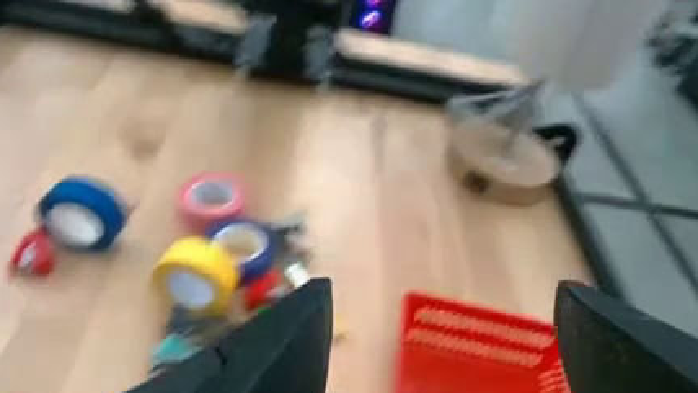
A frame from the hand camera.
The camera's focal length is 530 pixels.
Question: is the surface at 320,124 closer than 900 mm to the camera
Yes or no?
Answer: yes

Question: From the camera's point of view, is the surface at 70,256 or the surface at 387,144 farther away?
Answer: the surface at 387,144

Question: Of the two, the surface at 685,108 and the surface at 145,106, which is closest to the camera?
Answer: the surface at 145,106

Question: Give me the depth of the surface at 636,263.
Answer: 1943 mm

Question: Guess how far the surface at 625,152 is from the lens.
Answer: 2595 mm

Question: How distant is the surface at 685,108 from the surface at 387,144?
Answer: 3315 mm

